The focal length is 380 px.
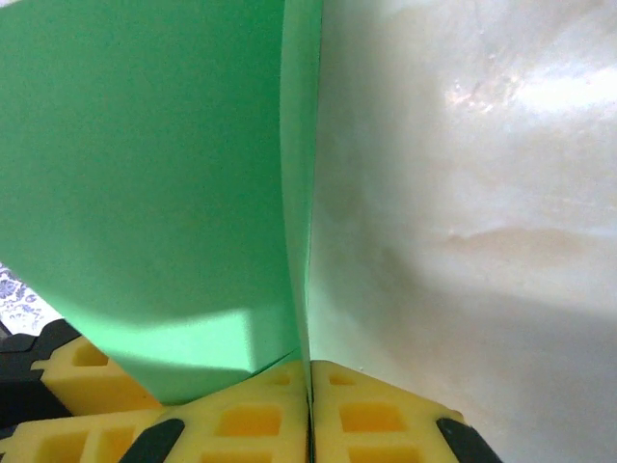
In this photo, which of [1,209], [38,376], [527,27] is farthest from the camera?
[38,376]

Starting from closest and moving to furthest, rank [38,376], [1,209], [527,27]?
[527,27] < [1,209] < [38,376]

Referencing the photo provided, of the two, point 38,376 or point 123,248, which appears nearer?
point 123,248

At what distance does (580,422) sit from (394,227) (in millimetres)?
45

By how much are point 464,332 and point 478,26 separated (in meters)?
0.053

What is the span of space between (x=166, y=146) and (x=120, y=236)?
0.068 feet

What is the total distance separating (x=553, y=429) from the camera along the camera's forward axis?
0.066 metres

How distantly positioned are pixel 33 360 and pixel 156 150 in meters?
0.082

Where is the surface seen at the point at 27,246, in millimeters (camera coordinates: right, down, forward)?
(-54, 2, 73)

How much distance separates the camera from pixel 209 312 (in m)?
0.083

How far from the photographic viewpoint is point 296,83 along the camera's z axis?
76 millimetres

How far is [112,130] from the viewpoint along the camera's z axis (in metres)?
0.074

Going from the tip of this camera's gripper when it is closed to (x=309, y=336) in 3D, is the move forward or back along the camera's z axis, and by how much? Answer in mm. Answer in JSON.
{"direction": "forward", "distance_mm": 20}

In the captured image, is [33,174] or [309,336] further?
[309,336]

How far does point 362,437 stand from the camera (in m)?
0.059

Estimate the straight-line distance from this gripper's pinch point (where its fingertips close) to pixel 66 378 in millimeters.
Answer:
69

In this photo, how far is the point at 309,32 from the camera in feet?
0.241

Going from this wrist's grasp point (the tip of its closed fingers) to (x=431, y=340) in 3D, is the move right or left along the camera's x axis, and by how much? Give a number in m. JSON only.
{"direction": "right", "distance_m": 0.025}

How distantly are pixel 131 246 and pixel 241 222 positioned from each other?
23 mm

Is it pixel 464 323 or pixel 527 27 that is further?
pixel 464 323

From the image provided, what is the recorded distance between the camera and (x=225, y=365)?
87mm

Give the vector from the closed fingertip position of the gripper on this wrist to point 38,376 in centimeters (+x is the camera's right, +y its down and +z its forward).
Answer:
(-7.7, 0.4, 1.2)

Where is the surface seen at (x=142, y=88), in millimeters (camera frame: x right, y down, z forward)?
(-33, -29, 75)

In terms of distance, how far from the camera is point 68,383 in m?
0.105

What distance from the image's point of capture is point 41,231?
73mm

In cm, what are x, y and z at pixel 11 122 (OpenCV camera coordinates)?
(-5.6, -2.1, 7.1)

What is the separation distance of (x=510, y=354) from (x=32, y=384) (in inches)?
4.77
